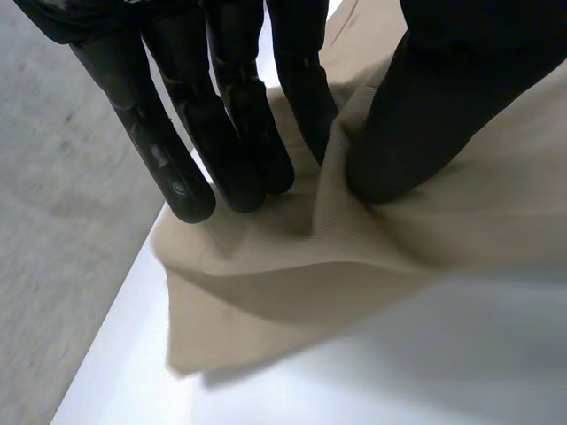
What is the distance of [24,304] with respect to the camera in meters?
0.408

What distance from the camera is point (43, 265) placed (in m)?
0.426

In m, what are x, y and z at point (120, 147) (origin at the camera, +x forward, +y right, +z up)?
(0.510, -0.242, 0.100)

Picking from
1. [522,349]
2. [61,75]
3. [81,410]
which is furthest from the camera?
[61,75]

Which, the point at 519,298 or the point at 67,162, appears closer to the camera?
the point at 519,298

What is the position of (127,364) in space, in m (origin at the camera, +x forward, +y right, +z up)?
(0.348, -0.158, -0.150)

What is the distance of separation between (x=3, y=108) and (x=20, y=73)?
56 mm

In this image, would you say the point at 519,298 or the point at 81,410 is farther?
the point at 81,410

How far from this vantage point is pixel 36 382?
0.402 meters

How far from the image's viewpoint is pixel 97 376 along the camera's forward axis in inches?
14.81

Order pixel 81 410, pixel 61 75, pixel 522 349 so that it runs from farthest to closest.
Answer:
1. pixel 61 75
2. pixel 81 410
3. pixel 522 349

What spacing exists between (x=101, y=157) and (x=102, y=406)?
1.058ft

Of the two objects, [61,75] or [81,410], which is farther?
[61,75]

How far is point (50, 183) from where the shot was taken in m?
0.446

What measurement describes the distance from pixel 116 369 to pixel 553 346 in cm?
37.1

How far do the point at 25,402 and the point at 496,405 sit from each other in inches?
18.71

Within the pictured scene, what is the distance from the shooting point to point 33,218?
428 mm

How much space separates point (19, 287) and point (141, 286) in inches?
5.46

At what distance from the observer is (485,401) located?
6.01 inches

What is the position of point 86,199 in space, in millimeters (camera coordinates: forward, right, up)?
(470, -269, 21)

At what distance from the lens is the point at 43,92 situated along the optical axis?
45.9cm

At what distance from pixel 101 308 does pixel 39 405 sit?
120 millimetres

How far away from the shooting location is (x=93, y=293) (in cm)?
45.5
